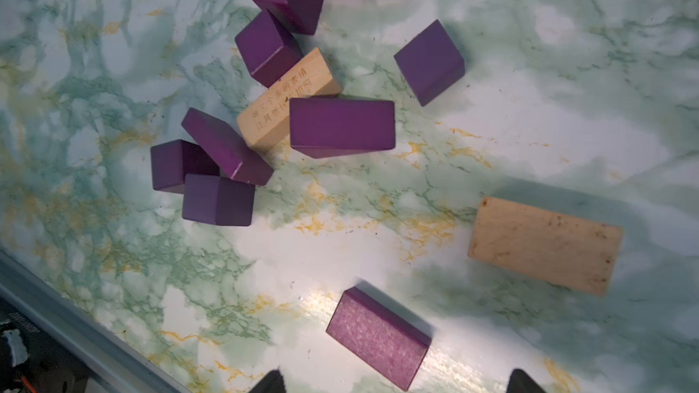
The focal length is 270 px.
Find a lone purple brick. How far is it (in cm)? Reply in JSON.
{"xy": [379, 337], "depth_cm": 16.1}
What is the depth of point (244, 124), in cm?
19.0
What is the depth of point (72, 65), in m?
0.268
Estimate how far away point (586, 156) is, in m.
0.147
